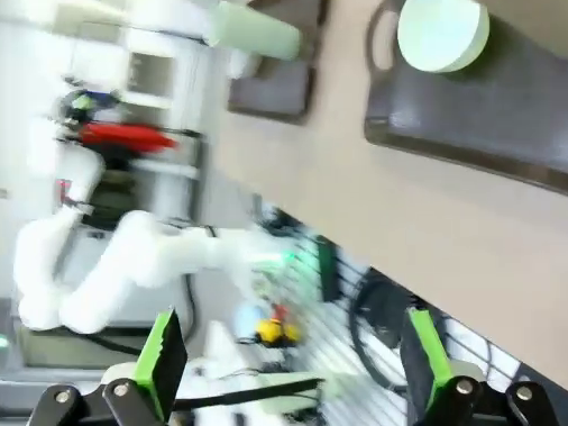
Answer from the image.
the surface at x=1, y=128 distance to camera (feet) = 10.9
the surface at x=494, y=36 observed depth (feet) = 1.2
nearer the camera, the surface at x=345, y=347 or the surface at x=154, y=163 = surface at x=345, y=347
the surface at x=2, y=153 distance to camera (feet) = 11.1
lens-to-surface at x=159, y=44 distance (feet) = 12.6
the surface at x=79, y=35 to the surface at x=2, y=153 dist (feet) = 4.6
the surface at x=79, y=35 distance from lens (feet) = 11.3
